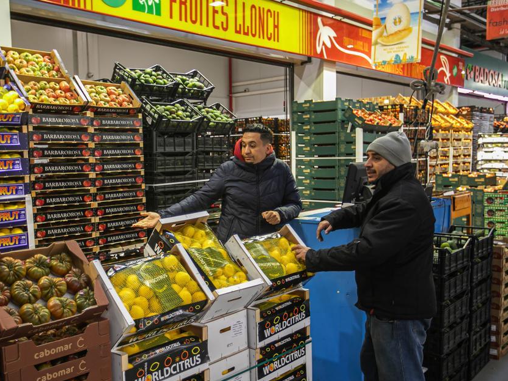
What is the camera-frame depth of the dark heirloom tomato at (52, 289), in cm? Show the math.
Edge pixels: (37, 286), (67, 286)
Physical size across the line of sight ≈ 12.9 cm
Size in the image = 67 − 37 = 30 px
Focal length ≈ 520 px
Depth = focal length × physical size / size in the image = 520 × 12.9 / 30 = 223.6 cm
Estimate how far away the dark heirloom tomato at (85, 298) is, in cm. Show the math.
Edge pixels: (81, 289), (88, 308)
Physical size across the line of sight ≈ 8.7 cm
Size in the image = √((88 − 81)² + (308 − 289)²) = 20 px
Depth = focal length × physical size / size in the image = 520 × 8.7 / 20 = 226.2 cm
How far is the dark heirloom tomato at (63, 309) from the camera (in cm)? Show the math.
Edge pixels: (46, 307), (76, 307)
Physical size across the line of sight ≈ 12.5 cm
Size in the image = 76 − 46 = 30 px
Depth = focal length × physical size / size in the image = 520 × 12.5 / 30 = 216.7 cm
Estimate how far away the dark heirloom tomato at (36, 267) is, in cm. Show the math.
Edge pixels: (37, 254), (37, 281)
Physical size across the line of sight ≈ 12.3 cm
Size in the image = 281 − 254 = 27 px
Depth = focal length × physical size / size in the image = 520 × 12.3 / 27 = 236.9 cm
